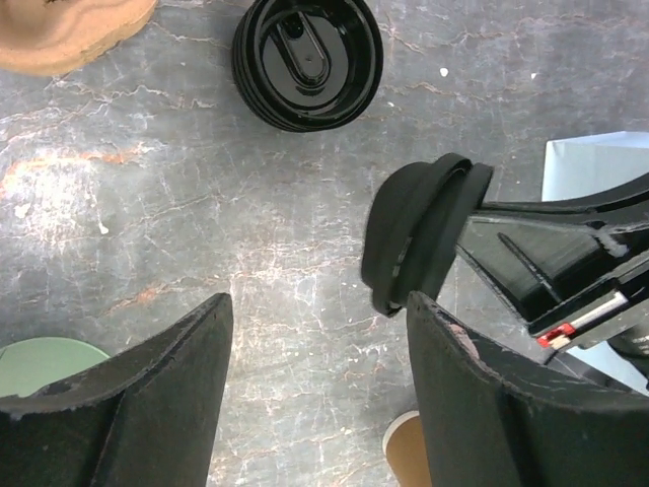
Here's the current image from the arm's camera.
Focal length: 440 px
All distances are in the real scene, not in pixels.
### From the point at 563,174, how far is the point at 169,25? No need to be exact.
363 mm.

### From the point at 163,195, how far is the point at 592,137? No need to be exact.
404 mm.

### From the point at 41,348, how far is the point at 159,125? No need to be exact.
173 mm.

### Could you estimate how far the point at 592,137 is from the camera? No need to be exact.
431 mm.

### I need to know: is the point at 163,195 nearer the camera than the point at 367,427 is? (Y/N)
Y.

